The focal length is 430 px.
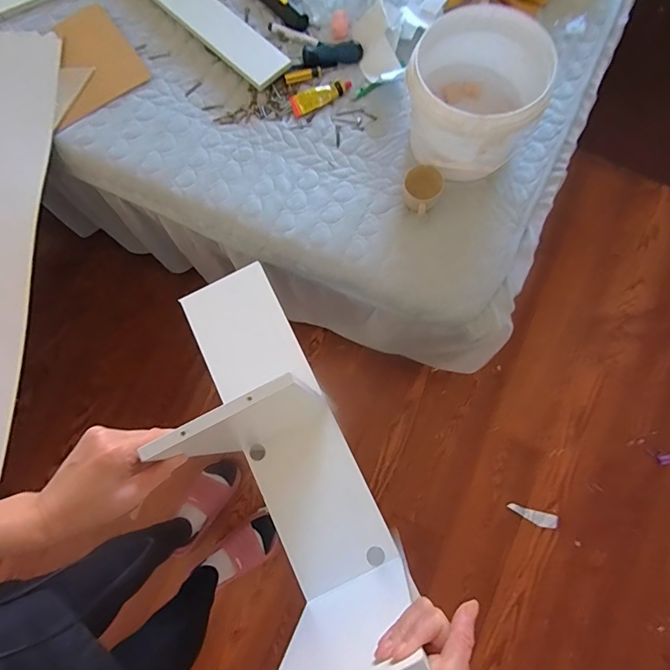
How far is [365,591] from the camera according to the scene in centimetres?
57.1

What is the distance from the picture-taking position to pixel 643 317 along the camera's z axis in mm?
1156

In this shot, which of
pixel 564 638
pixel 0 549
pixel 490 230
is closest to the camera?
pixel 0 549

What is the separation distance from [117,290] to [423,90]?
33.57 inches

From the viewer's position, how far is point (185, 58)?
80.1 cm

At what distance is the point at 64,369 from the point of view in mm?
1071

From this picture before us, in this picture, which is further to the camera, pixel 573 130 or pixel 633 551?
pixel 633 551

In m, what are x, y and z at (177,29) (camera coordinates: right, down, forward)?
(-0.292, -0.566, 0.821)

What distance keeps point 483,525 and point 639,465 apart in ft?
1.368

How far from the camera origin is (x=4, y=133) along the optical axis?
735 millimetres

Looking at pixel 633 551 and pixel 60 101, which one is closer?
pixel 60 101

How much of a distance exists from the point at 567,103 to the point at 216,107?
60.8 centimetres

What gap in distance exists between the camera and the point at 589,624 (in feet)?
3.266

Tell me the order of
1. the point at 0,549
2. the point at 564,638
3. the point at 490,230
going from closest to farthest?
the point at 0,549, the point at 490,230, the point at 564,638

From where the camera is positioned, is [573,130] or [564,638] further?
[564,638]

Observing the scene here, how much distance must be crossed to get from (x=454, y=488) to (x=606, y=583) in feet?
1.343

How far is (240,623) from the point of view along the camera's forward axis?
0.992 meters

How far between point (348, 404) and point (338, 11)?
2.694 ft

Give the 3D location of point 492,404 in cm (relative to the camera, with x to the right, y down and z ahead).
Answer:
(39.5, 17.6, 108.9)

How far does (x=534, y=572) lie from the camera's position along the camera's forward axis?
1007 mm

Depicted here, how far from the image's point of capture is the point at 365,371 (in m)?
1.100

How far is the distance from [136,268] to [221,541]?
694mm

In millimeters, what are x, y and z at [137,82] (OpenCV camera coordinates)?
(-351, -448, 785)
